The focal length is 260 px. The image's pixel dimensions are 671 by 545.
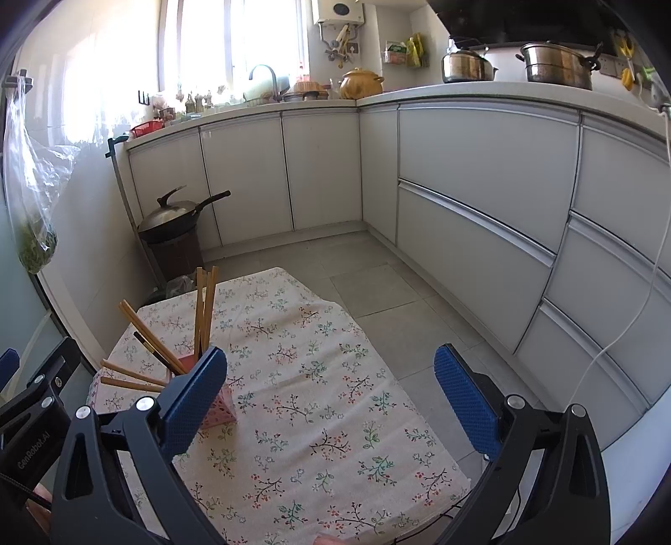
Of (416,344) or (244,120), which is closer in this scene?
(416,344)

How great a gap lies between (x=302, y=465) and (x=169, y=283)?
853 millimetres

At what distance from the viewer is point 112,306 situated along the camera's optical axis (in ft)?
2.303

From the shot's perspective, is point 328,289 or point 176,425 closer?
point 176,425

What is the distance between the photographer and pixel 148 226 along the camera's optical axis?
0.858 metres

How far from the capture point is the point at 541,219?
1.417 ft

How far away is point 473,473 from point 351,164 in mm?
1415

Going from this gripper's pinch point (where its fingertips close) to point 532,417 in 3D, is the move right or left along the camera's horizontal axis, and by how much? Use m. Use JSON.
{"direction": "right", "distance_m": 0.063}

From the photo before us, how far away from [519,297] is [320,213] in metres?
1.101

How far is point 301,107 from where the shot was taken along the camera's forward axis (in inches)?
42.06

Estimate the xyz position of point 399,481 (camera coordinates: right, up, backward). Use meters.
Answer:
(0.090, -0.266, -0.250)

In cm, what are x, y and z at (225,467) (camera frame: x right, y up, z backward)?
(-15.2, -27.3, -27.3)

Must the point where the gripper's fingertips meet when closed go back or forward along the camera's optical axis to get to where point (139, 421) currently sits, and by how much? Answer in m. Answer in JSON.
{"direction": "back", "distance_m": 0.076}

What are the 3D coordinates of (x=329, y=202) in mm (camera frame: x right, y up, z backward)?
(-10, 413, -1385)

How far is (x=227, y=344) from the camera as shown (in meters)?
0.483

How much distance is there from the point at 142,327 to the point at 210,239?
1.082 m

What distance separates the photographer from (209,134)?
100.0 cm

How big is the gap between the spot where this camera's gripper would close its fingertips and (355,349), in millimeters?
347

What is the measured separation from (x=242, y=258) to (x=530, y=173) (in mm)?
1330

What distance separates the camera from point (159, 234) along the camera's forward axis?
885mm

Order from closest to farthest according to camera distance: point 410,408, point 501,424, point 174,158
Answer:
point 501,424 → point 410,408 → point 174,158

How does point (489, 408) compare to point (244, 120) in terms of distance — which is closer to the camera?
point (489, 408)

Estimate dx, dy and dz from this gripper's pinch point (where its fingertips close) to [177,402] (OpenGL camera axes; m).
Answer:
(-0.054, -0.007, 0.059)

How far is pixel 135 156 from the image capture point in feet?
2.956

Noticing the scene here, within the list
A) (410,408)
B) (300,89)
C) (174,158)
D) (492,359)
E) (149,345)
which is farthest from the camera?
(300,89)

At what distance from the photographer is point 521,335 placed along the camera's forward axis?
0.557 meters

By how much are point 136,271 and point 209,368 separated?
3.941 feet
